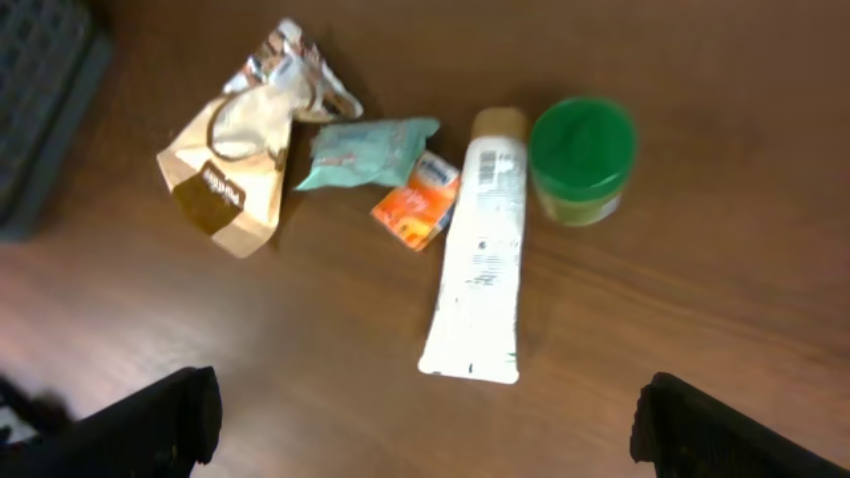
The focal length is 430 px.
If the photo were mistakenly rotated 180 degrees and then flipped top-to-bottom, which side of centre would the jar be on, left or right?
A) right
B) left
B
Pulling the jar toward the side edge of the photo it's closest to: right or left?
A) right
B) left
A
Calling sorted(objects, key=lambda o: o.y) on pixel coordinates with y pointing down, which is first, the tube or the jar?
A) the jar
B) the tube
A
